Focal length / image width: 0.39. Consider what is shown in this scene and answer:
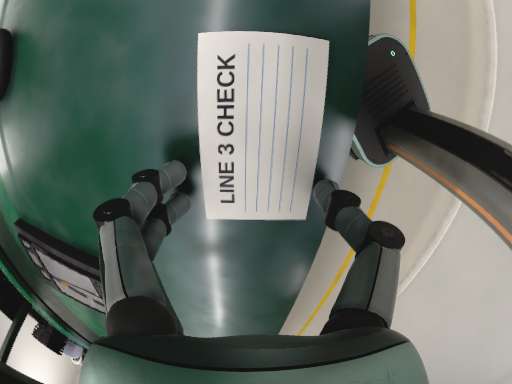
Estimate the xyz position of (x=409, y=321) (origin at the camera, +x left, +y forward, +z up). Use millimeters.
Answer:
(-1583, 1326, -1336)

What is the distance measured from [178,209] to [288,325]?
2329mm

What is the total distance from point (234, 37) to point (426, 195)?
158.7 cm

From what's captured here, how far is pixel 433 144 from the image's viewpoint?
387mm

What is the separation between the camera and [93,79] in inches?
3.63

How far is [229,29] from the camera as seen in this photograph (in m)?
0.09

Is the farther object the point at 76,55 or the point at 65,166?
the point at 65,166

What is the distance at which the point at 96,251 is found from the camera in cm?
17.3

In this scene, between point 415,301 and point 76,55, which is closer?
point 76,55

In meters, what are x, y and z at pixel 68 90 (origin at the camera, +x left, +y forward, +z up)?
(0.145, 0.091, 0.078)

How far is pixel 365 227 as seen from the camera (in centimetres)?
8.3

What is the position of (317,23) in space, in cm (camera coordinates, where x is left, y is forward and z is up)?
(-3.7, 8.6, 10.0)

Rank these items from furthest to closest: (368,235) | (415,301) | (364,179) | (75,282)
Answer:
(415,301) > (364,179) > (75,282) > (368,235)

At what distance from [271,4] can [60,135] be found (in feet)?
0.61

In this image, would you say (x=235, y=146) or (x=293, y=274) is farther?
(x=293, y=274)

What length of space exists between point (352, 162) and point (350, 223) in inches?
38.69

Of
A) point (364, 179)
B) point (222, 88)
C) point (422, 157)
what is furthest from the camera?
point (364, 179)

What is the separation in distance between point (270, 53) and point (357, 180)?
3.474 feet

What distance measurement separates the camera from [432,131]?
0.41m

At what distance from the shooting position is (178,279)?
19.2 centimetres

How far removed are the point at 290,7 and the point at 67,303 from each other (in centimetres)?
64.5

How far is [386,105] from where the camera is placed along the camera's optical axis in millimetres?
567

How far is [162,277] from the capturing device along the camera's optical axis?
0.19m
